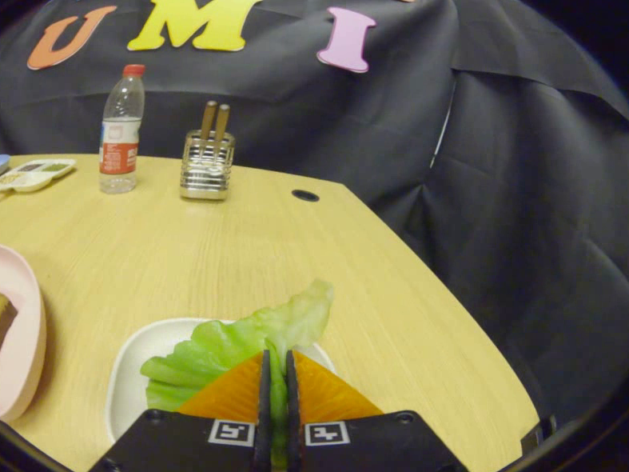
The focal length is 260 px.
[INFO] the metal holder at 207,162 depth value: 34.7 cm
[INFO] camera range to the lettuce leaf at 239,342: 14.7 cm
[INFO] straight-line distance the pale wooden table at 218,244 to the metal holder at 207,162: 15.4 cm
